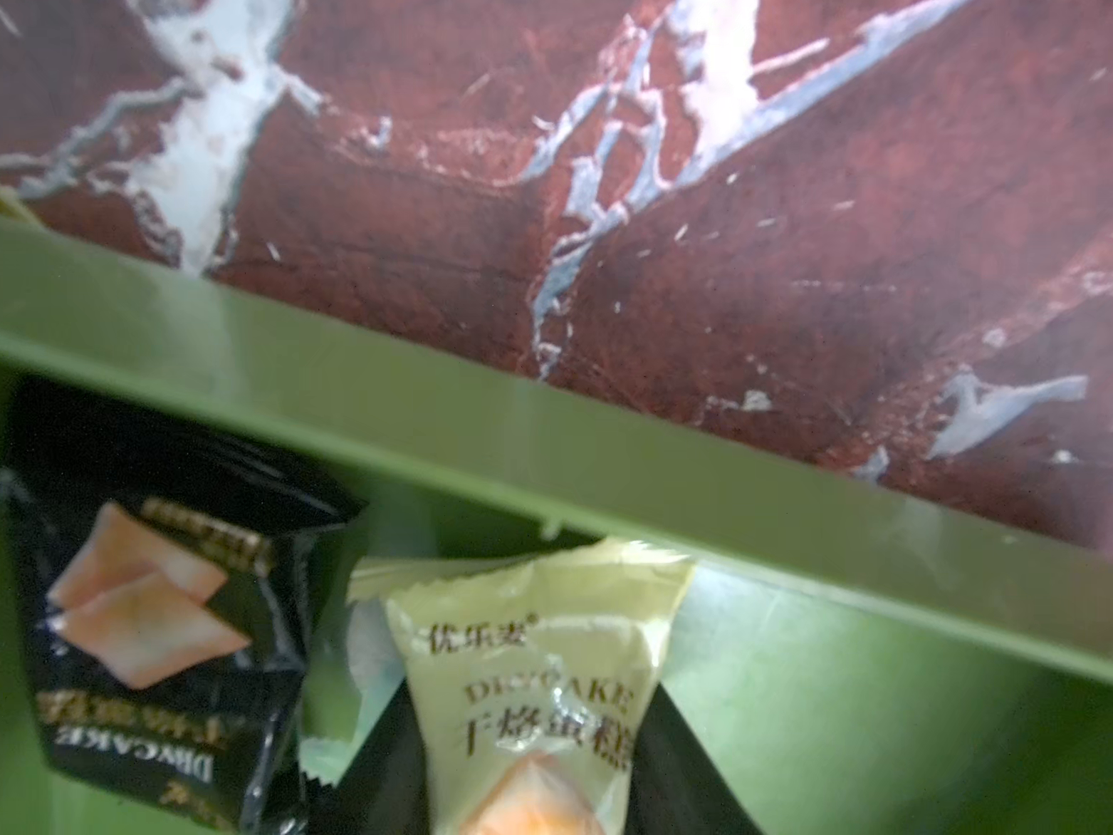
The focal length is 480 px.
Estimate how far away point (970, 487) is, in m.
0.088
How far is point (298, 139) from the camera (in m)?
0.077
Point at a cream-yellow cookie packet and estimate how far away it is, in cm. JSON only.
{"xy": [531, 668], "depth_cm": 7.1}
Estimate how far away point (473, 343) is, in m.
0.085
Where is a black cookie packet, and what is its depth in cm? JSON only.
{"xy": [155, 623], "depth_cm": 7.4}
